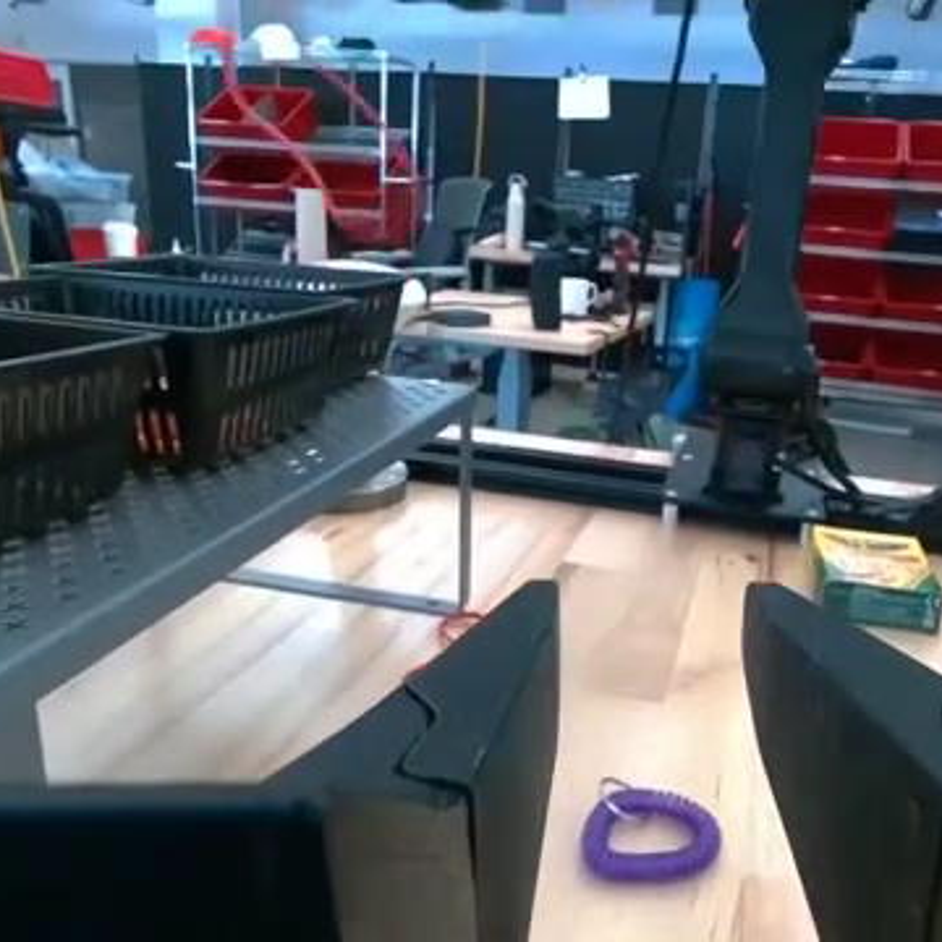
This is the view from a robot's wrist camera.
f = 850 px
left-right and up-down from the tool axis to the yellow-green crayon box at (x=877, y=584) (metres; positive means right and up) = (+0.171, -0.183)
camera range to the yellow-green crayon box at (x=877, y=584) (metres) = 0.519
